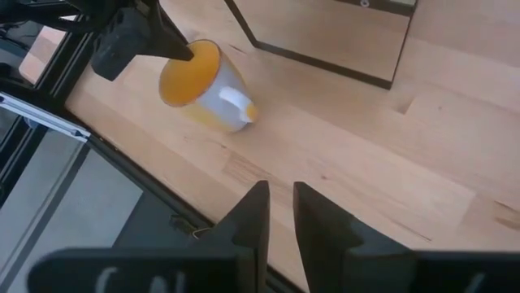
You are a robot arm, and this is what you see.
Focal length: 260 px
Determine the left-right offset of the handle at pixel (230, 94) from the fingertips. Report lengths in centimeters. 4.3 cm to the left, roughly.
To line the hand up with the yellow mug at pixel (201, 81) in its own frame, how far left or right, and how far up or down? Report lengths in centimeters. It's 7.4 cm to the left and 2.0 cm up in the gripper's frame.
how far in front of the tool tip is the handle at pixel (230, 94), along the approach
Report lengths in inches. The handle at pixel (230, 94): 7.9 in.
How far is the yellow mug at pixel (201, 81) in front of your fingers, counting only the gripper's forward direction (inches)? 7.7 in from the fingertips.
